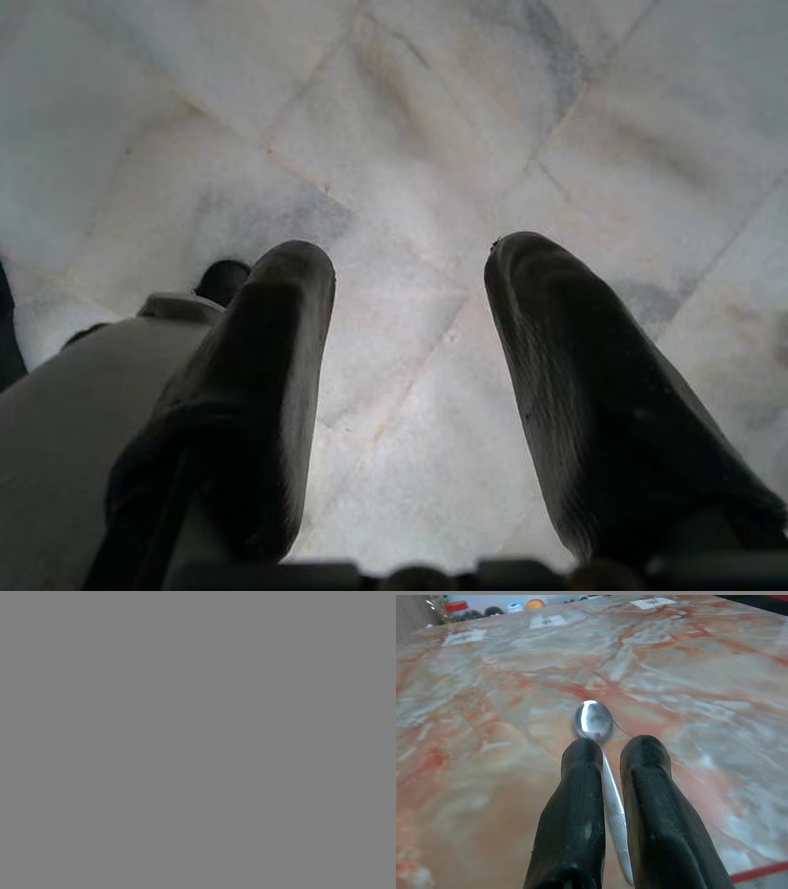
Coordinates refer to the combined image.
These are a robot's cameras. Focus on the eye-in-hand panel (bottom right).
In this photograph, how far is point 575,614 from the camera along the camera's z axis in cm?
70.5

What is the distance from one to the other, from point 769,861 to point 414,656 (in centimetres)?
74.1

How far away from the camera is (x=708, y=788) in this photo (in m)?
0.202

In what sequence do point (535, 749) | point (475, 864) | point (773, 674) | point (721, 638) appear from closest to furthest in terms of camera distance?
point (475, 864) → point (535, 749) → point (773, 674) → point (721, 638)

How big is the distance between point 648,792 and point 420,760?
0.960 feet

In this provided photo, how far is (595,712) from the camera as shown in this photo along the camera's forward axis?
275 mm

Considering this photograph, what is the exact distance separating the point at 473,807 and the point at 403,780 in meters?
0.098

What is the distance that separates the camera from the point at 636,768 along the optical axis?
0.079 m

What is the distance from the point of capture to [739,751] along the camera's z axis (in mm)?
230

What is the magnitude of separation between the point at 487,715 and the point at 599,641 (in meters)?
0.281

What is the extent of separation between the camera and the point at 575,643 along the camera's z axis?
0.506 metres

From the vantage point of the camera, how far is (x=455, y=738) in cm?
29.7

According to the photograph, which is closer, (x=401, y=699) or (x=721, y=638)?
(x=401, y=699)

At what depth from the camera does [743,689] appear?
1.011 feet

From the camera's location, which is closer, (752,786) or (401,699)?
(752,786)

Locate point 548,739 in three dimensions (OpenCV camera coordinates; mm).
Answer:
(-50, -1, 273)

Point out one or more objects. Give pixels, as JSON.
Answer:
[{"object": "handle", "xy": [612, 797]}]

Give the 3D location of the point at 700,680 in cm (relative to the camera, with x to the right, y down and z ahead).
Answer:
(14.4, -8.1, 33.5)
